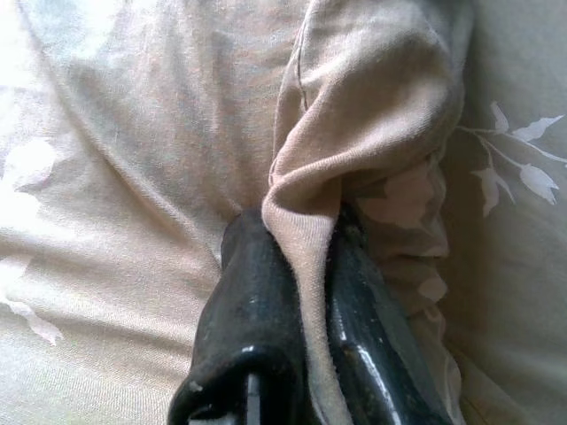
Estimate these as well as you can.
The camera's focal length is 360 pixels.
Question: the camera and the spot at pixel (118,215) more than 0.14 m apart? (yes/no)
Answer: no

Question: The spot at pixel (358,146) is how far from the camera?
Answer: 7.1 cm.

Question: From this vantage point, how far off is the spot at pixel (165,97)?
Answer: Around 9.3 cm.

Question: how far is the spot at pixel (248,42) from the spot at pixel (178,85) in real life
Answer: Roughly 2.1 cm.

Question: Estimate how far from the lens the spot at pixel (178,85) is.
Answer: It's about 9.3 cm away.

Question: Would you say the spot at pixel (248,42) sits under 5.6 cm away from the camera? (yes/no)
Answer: no

